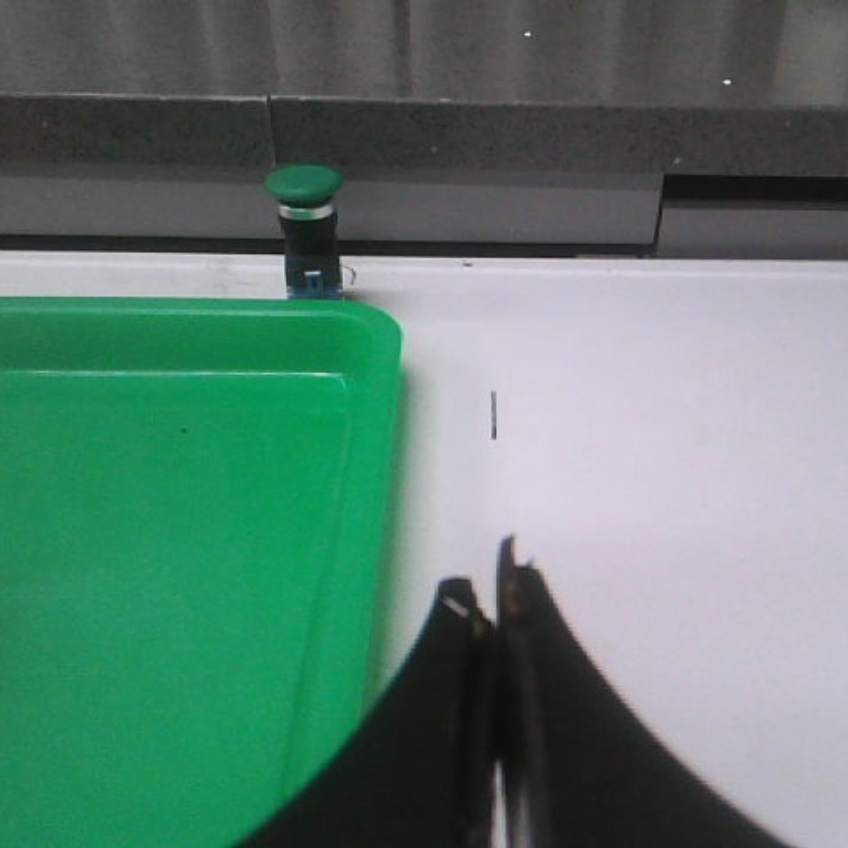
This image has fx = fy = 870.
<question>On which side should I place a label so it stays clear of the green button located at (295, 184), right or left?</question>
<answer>right</answer>
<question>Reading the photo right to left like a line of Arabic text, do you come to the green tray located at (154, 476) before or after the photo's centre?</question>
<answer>after</answer>
